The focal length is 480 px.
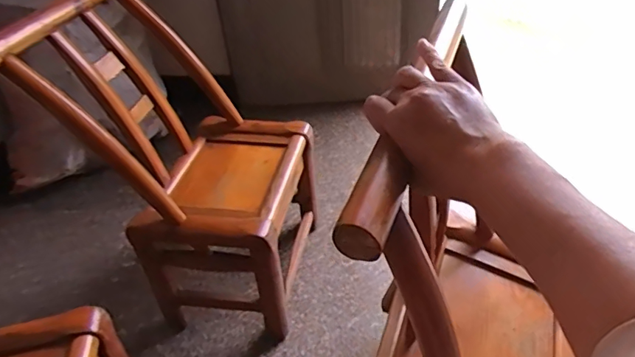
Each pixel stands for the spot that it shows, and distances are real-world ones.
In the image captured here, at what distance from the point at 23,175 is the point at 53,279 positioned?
1.311ft

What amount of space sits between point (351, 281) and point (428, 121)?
0.92m

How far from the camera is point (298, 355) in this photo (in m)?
1.09

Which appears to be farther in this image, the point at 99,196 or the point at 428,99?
the point at 99,196

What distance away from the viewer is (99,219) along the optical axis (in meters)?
1.51

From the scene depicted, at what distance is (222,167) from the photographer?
1.15 metres

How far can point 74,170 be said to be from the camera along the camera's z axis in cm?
159.6

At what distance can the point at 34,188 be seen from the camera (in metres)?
1.57

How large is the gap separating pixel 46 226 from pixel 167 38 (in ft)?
2.27

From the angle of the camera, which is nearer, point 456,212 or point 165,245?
point 456,212

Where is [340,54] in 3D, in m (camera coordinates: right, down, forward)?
(0.102, -0.506, 1.928)

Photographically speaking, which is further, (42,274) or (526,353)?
(42,274)

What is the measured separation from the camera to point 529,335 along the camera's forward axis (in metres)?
0.70

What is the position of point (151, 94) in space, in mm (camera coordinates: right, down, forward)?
(-345, -184, 1077)

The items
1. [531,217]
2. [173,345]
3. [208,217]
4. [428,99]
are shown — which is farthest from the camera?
[173,345]

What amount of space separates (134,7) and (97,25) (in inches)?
4.42

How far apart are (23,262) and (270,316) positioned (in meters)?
0.73

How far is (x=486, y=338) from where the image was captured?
696mm

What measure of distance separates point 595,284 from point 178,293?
99.5 cm

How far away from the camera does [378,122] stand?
1.272 ft

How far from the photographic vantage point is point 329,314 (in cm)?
115.9

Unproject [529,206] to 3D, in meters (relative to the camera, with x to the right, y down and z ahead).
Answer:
(0.134, 0.017, 0.287)

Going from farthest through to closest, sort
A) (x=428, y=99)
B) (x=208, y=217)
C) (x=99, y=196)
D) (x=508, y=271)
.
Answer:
1. (x=99, y=196)
2. (x=208, y=217)
3. (x=508, y=271)
4. (x=428, y=99)
